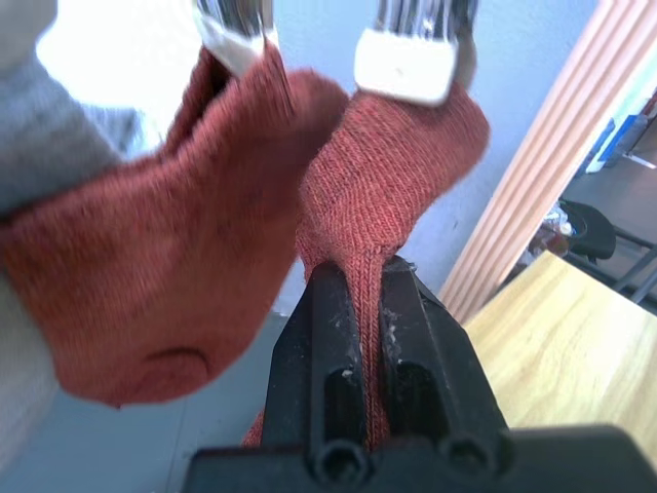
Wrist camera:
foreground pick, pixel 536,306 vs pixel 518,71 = pixel 536,306
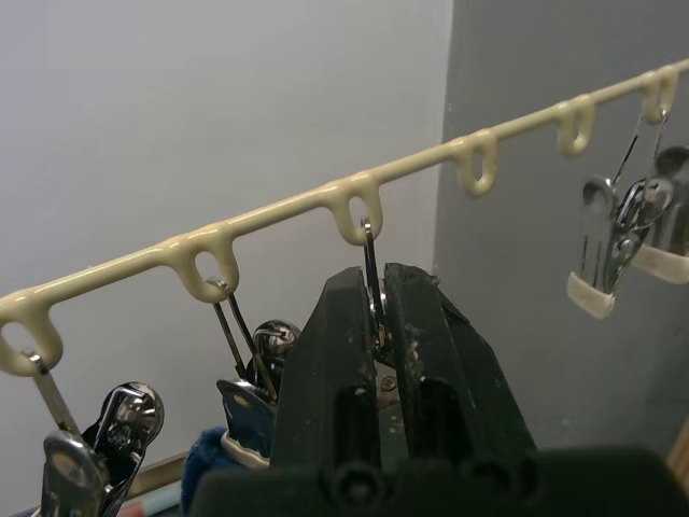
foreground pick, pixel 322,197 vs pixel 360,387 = pixel 360,387
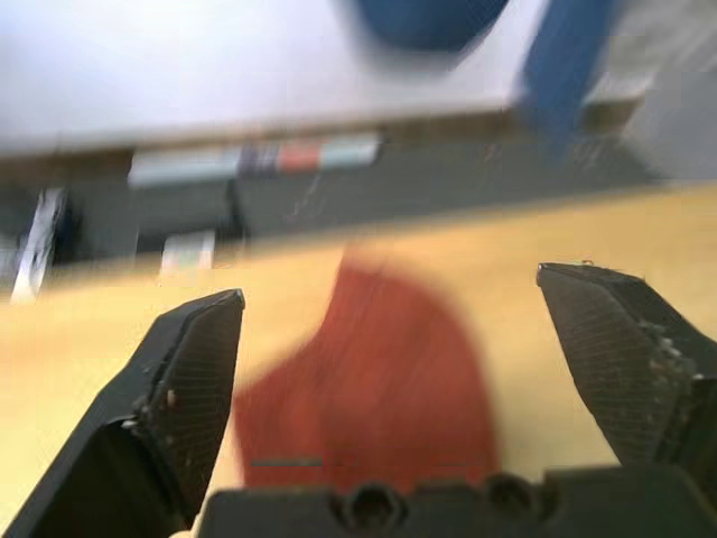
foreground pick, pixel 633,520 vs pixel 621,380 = pixel 633,520
